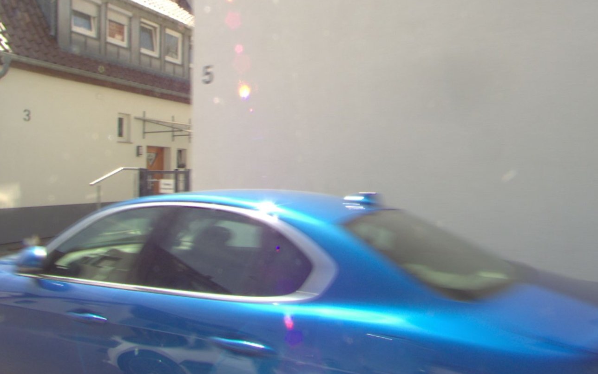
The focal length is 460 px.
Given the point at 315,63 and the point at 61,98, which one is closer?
the point at 315,63

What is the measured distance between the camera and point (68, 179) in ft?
33.0

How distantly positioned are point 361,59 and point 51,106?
749 cm

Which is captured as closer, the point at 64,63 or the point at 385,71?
the point at 385,71

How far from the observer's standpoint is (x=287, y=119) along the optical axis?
5.83 meters

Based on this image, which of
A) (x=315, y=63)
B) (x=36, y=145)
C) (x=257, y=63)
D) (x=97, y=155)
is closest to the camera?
(x=315, y=63)

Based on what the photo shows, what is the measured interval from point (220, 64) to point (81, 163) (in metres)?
5.83

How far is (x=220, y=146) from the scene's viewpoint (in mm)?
6302

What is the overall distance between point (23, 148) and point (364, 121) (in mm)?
7466

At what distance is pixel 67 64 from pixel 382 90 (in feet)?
25.2

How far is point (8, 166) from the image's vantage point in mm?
8797

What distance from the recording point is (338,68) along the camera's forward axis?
18.0ft

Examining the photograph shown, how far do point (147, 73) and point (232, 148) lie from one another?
24.3 ft

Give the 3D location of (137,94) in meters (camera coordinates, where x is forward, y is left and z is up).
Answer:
(11.85, 4.33, 2.37)

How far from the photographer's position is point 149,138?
12.3 metres

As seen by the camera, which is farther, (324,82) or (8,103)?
(8,103)

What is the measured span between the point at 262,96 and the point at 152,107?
7381mm

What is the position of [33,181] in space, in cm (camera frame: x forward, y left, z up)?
(929, 565, 11)

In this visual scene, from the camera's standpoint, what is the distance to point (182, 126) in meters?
13.5

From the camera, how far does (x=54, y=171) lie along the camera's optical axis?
31.9 ft

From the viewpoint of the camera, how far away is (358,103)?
5.39 m

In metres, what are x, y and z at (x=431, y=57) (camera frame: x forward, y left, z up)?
(5.04, -1.43, 1.35)

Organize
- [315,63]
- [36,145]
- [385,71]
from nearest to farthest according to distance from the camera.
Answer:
[385,71] → [315,63] → [36,145]
